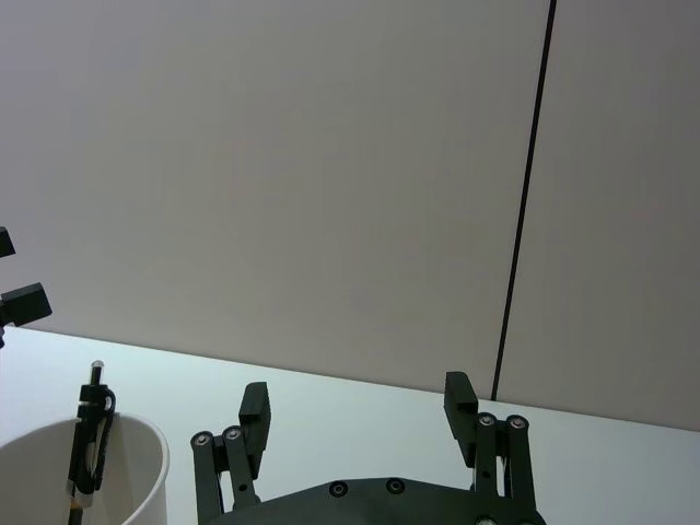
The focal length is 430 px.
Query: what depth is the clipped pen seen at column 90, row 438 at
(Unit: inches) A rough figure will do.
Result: It's roughly 9 inches from the lens.
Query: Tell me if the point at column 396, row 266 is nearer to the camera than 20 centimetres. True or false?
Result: false
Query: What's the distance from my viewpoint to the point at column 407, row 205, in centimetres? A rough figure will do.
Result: Approximately 38 centimetres.
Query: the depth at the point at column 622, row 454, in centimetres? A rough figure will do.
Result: I'd say 37 centimetres.
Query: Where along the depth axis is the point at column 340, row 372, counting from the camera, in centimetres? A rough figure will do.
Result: Estimated at 46 centimetres.
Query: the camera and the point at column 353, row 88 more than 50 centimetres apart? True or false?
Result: false
